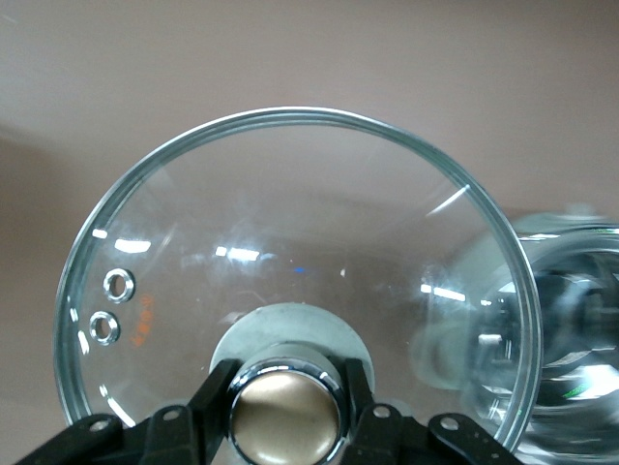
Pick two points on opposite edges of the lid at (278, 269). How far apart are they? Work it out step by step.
Real span ≈ 22.3 cm
Edges: (68, 258), (533, 284)
Apparent span = √((533 - 68)² + (284 - 258)²) = 466 px
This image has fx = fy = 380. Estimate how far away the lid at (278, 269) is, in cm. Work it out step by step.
Distance from the camera = focal length × real span / apparent span = 380 × 22.3 / 466 = 18.2 cm
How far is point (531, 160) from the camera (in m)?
0.437
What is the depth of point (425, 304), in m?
0.231
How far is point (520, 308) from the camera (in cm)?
18.3
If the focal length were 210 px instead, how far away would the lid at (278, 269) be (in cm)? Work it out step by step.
Distance from the camera = focal length × real span / apparent span = 210 × 22.3 / 466 = 10.0 cm
